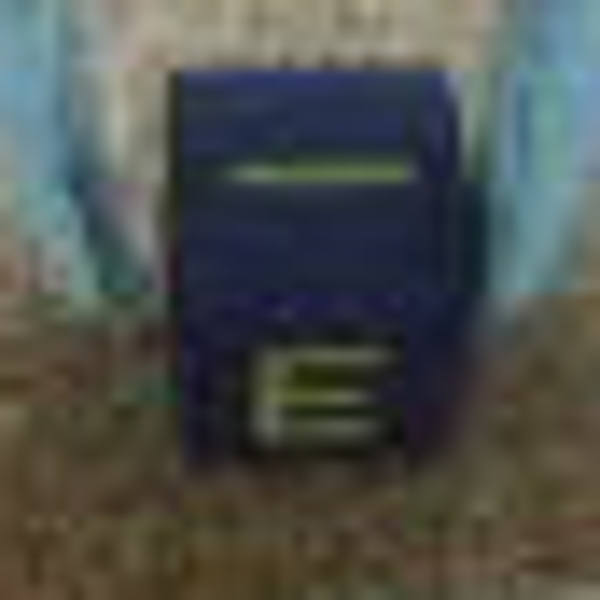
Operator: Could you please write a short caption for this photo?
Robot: A dark block with yellow-green markings sits on a speckled brown surface between two light blue gripper fingers.
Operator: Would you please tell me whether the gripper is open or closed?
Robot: It is open.
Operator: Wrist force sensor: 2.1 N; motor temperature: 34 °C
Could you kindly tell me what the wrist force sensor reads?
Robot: The wrist force sensor reads 2.1 N.
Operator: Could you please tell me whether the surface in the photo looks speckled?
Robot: Yes, the surface has a speckled look.
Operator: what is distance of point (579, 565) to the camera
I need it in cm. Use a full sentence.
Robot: From the lens, point (579, 565) is about 17.9 cm away.
